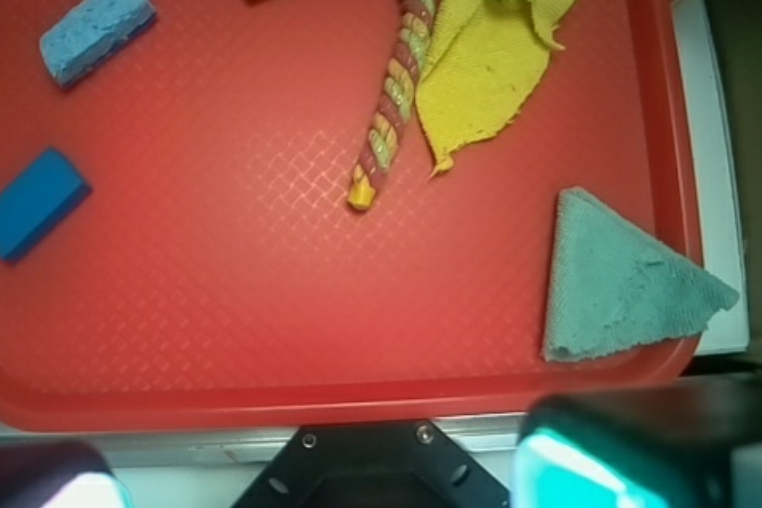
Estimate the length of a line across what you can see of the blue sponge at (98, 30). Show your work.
Actual size ≈ 3.0 cm
Opposite edges: (77, 5), (116, 51)
Size in the image = √((116 − 77)² + (51 − 5)²) = 60 px
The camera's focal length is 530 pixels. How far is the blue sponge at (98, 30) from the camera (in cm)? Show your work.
Distance = focal length × actual size / size in the image = 530 × 3.0 / 60 = 26.5 cm
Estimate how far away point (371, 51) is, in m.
0.291
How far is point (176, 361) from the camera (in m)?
0.276
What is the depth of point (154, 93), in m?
0.287
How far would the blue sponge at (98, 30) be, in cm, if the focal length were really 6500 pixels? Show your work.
Distance = focal length × actual size / size in the image = 6500 × 3.0 / 60 = 325.0 cm
